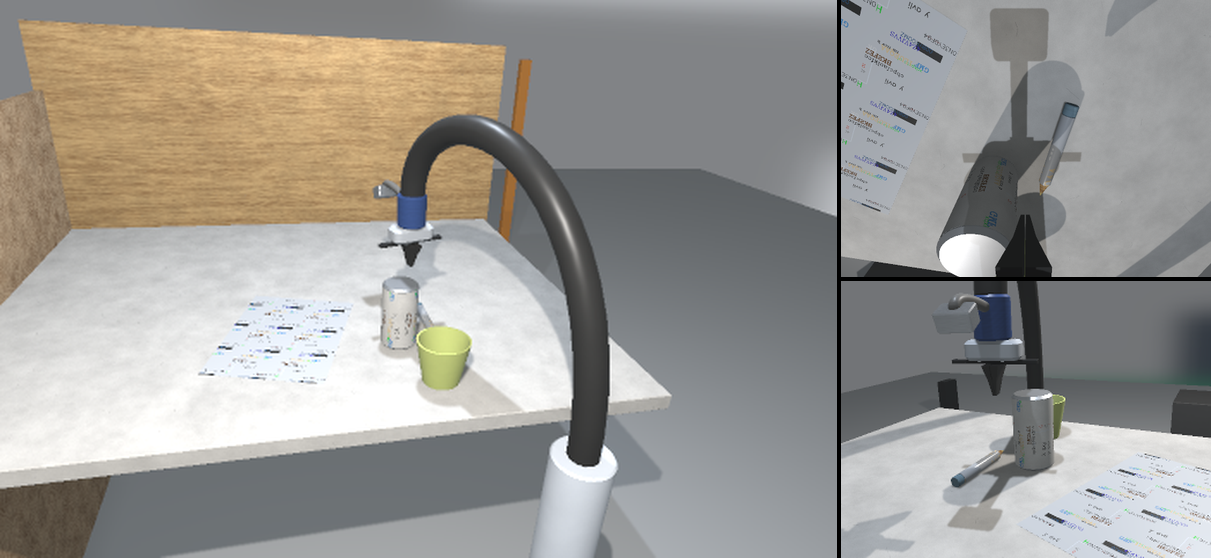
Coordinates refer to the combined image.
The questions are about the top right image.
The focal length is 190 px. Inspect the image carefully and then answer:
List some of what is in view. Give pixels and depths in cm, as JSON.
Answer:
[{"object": "can", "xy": [981, 220], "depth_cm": 15.8}, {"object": "marker", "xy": [1058, 145], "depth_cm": 23.6}]

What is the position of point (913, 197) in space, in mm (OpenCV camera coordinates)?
(-168, 88, 288)

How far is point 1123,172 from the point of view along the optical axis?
273mm

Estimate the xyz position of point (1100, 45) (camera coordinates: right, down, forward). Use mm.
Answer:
(80, -100, 207)

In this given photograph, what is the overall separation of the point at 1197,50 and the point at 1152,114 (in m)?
0.078

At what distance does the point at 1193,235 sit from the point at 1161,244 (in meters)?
0.052

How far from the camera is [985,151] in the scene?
0.258m

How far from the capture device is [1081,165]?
0.879 feet

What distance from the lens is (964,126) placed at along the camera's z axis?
24.4cm

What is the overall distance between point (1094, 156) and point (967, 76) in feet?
0.623

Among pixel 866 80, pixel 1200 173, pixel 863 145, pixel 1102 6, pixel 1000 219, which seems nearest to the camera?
pixel 1000 219

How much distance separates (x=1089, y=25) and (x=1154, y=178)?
22.5cm

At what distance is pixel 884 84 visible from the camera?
0.222 meters

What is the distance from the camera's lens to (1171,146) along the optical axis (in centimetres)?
25.7

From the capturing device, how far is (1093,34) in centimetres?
20.3

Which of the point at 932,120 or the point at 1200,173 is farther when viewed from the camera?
the point at 1200,173

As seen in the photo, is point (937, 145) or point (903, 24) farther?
point (937, 145)

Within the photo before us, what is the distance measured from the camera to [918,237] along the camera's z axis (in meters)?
0.323
